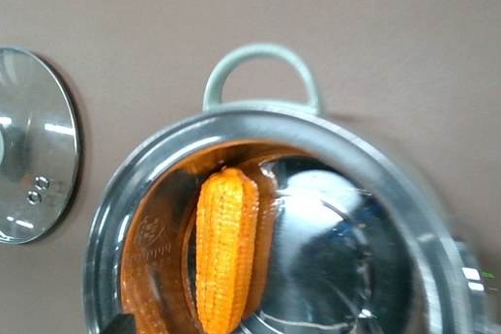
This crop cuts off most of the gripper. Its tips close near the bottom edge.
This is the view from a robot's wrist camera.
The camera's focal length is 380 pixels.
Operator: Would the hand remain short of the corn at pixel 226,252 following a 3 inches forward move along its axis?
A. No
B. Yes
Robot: B. Yes
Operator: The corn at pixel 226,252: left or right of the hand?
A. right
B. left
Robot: B. left
